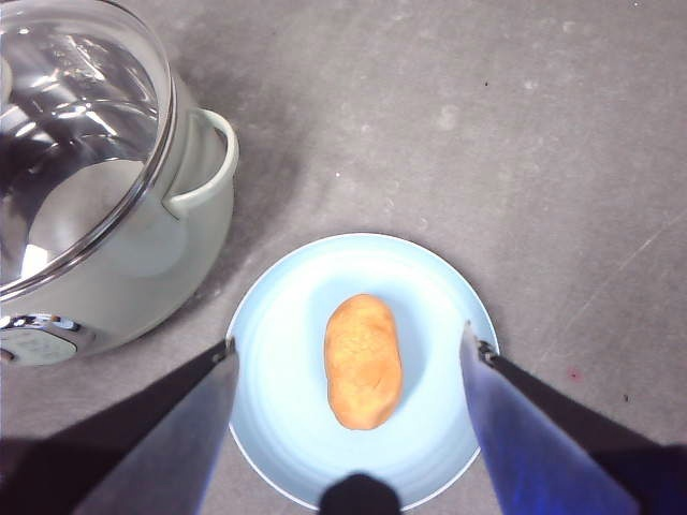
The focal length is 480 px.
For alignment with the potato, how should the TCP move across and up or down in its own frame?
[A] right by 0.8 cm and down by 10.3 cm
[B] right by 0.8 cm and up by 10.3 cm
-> A
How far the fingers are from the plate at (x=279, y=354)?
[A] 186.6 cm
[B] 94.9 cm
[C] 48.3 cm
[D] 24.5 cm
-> D
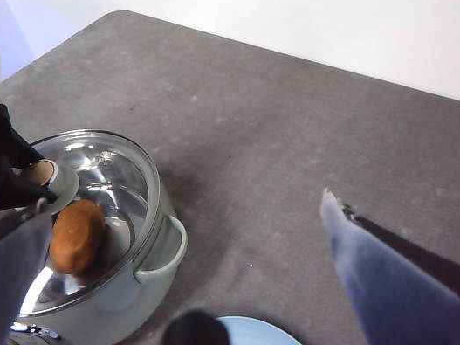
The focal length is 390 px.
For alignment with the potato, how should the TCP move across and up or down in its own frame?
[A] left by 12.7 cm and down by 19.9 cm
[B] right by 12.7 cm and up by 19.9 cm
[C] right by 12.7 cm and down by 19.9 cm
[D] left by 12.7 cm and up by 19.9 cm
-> A
